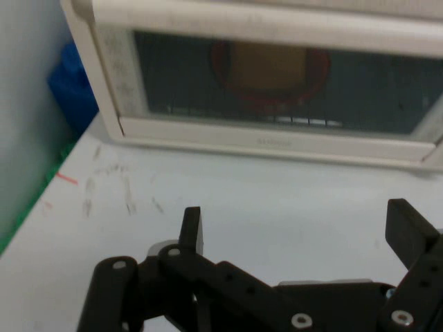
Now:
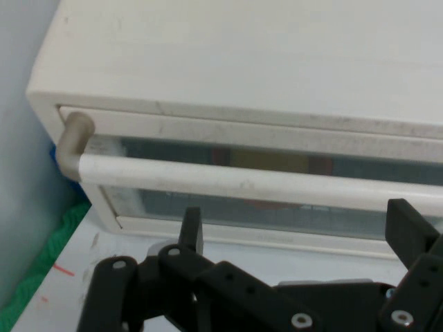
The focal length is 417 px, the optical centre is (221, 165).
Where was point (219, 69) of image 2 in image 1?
out of view
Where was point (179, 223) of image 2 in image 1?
[181, 125]
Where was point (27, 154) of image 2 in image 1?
[25, 78]
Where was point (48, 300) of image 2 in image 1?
[53, 205]
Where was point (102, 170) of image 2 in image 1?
[116, 7]
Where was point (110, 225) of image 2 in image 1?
[112, 131]
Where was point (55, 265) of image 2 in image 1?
[58, 174]
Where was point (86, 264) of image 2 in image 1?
[89, 173]
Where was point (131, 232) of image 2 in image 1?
[133, 140]
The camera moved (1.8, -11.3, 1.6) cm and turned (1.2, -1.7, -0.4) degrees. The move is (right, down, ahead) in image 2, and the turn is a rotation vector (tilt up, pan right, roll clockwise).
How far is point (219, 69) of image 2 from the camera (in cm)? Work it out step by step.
Match in image 1: out of view, so can't triangulate
Depth by eye ≈ 31.7 cm
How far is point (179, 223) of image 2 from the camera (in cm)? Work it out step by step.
Match in image 1: (181, 125)
Lens distortion: small
With the camera's turn undone = (181, 125) rotated by (-1.2, 1.7, 0.4) degrees = (194, 134)
Shift in y = 134 − 223 = -89 px
Pixels from centre = 134 − 165 = -31 px
Depth = (focal length × move down − pixels from centre × move ahead) ÷ shift = (417 × (-11.3) − (-31) × 1.6) ÷ (-89) = (-4712.1 − (-49.6)) ÷ (-89) = -4662.5 ÷ (-89) = 52.4 cm
